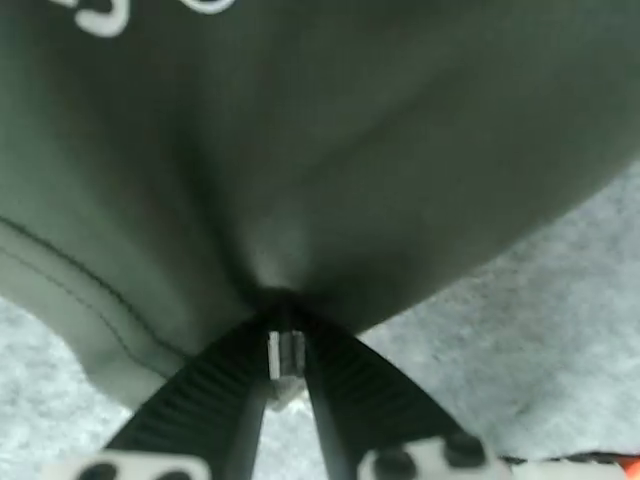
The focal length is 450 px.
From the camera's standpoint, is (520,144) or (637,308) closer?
(520,144)

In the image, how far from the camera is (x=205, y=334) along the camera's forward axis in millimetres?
117

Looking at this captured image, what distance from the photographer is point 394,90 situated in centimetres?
9.2

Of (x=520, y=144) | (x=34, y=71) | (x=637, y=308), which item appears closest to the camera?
(x=34, y=71)

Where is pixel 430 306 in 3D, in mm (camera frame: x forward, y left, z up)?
(123, -31, -18)

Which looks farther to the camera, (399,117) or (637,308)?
(637,308)

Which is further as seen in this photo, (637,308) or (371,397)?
(637,308)

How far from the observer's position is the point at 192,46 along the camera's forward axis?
0.081 metres

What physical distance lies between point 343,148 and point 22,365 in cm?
9.7

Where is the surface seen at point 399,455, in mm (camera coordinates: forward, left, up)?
(76, -14, -36)

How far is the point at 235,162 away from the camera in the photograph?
0.309ft

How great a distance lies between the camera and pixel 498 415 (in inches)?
6.29

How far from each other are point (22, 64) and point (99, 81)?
12mm

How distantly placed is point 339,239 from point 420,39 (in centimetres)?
4.8

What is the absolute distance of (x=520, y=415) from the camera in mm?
162

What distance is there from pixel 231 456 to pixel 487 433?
11.7 centimetres

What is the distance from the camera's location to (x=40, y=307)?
4.14 inches

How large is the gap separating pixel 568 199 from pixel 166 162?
9.2cm

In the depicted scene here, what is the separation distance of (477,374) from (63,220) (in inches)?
4.90

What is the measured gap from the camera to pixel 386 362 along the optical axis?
4.12 inches

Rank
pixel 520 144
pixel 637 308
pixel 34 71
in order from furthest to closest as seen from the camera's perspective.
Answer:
pixel 637 308, pixel 520 144, pixel 34 71

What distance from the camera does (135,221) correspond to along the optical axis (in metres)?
0.096

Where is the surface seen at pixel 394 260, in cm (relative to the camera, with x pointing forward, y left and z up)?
(11.7, -2.0, -0.5)
